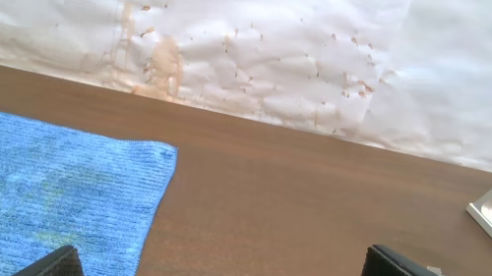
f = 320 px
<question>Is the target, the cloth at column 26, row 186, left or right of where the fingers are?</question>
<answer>Left</answer>
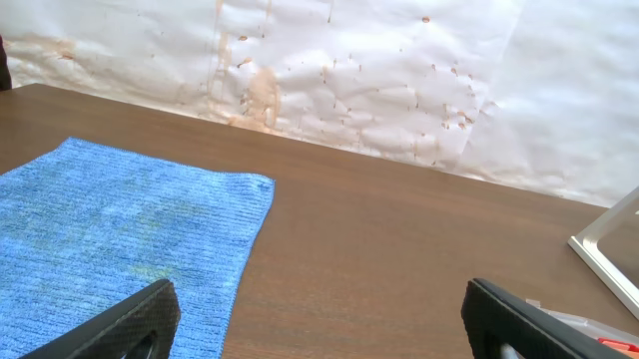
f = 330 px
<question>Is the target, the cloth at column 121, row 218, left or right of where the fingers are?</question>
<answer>Left</answer>
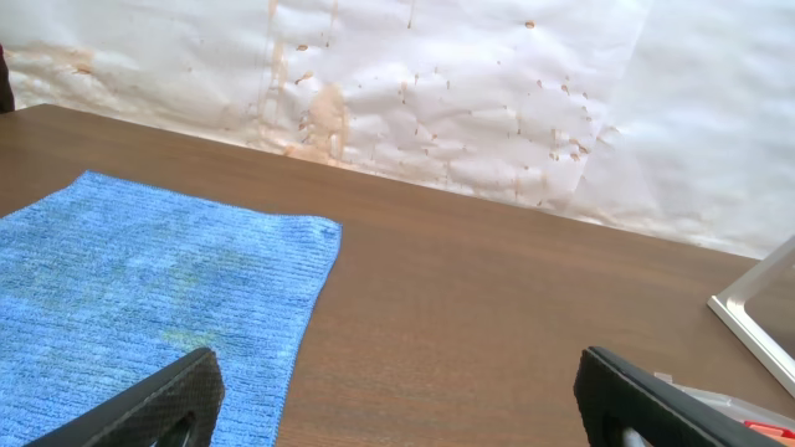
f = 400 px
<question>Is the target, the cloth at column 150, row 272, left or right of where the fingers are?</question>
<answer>Left</answer>
